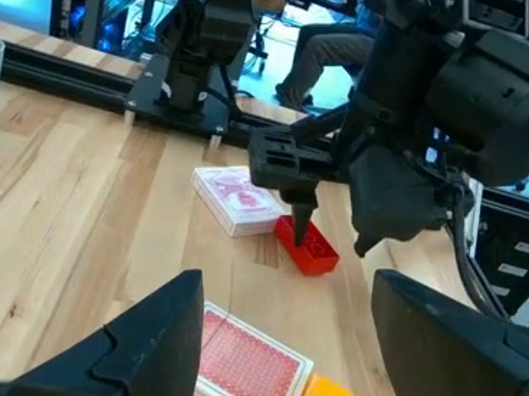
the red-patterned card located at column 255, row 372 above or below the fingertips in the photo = Below.
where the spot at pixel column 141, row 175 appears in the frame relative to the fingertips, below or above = Above.
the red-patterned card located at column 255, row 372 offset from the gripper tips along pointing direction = 0.152 metres.
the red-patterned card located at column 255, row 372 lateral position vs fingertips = 0.009 metres left.
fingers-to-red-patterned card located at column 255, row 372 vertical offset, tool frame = 0.147 metres down.
